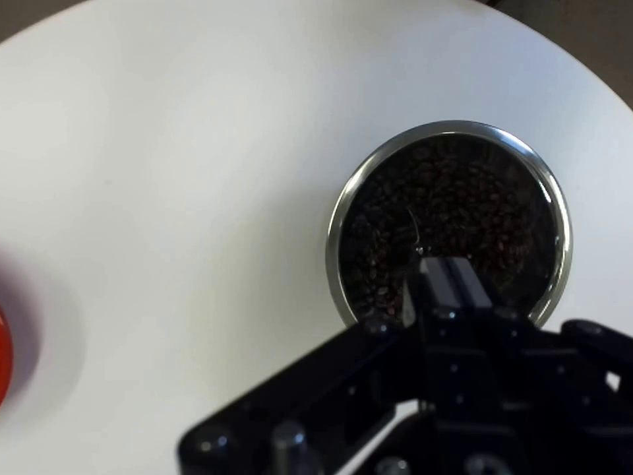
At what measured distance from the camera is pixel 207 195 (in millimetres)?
424

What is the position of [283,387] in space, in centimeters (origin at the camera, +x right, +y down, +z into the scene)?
(-0.6, 3.0, 9.8)

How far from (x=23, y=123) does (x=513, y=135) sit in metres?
0.414

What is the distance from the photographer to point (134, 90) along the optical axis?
406 millimetres

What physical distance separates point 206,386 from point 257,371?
0.154 feet

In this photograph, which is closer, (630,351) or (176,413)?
(630,351)

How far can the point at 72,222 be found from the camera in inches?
16.47

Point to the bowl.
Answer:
(334, 248)

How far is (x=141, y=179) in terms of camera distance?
41.8 cm

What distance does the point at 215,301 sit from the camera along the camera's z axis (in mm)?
436

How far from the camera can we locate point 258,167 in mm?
423

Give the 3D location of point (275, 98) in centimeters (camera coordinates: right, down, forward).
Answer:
(-3.4, -11.8, 41.5)

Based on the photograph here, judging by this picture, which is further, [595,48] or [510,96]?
[595,48]

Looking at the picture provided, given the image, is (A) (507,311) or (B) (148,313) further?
(B) (148,313)

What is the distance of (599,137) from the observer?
1.433 ft

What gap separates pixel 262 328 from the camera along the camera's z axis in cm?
44.2

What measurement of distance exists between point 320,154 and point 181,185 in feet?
0.398

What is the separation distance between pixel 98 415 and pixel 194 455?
41.6 centimetres
